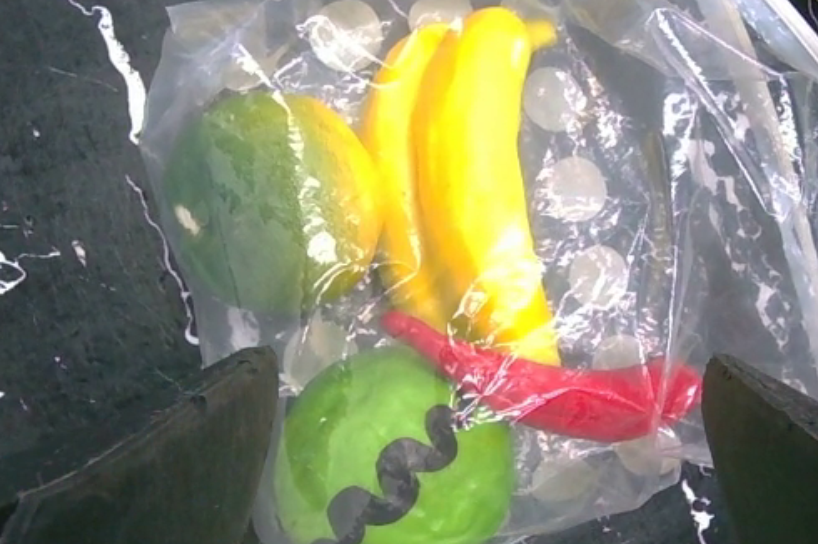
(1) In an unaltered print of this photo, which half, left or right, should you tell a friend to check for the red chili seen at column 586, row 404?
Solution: right
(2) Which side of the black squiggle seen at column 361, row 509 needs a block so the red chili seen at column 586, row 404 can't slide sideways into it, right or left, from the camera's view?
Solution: right
